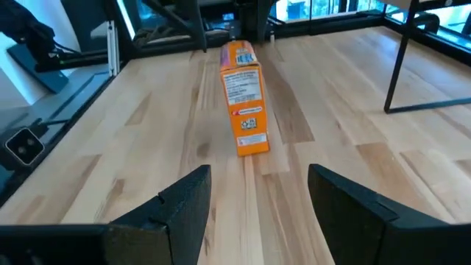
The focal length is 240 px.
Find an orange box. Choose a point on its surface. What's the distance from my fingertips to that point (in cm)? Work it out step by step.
Where the fingertips would meet: pixel (263, 173), depth ≈ 10.9 cm
Orange box: pixel (241, 68), depth ≈ 24.0 cm
Forward = object depth − fingertip depth = 24.0 − 10.9 = 13.1 cm
Right of the fingertips ≈ -1.0 cm
Down from the fingertips ≈ -8.3 cm
Total distance = √(forward² + right² + down²) = √(13.1² + (-1.0)² + (-8.3)²) = 15.5 cm
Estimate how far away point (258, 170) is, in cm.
29.4
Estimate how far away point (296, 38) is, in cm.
66.9
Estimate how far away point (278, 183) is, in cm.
27.3
